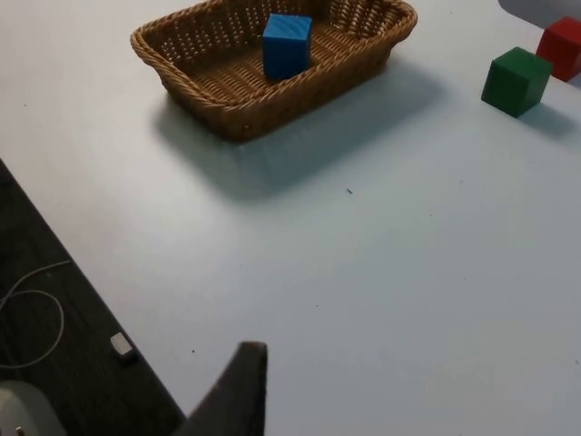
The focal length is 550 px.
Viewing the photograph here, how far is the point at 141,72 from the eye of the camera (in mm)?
682

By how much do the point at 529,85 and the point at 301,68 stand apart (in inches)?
9.81

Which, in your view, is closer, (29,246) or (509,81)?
(509,81)

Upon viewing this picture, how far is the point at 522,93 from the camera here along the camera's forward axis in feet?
1.996

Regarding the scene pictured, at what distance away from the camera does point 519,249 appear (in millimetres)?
502

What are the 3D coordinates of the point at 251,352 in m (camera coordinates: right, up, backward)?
(-0.007, -0.023, -0.108)

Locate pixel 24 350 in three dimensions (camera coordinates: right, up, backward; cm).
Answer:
(-61.5, -26.9, -129.4)

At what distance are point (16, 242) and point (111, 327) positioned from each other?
0.410m

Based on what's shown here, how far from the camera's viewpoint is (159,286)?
1.538 ft

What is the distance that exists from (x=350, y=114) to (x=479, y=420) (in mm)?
362

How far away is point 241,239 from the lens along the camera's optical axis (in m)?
0.505

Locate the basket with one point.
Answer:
(227, 101)

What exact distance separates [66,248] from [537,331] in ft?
1.324

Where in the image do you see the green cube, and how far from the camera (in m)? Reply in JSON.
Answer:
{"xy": [516, 80], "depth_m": 0.605}

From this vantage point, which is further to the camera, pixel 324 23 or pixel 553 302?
pixel 324 23

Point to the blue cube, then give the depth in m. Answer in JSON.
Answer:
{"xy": [286, 44], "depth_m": 0.619}

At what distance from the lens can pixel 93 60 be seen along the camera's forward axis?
69.8 cm

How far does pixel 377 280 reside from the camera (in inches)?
18.72

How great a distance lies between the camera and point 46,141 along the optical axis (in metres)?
0.594

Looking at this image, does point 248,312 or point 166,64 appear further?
point 166,64
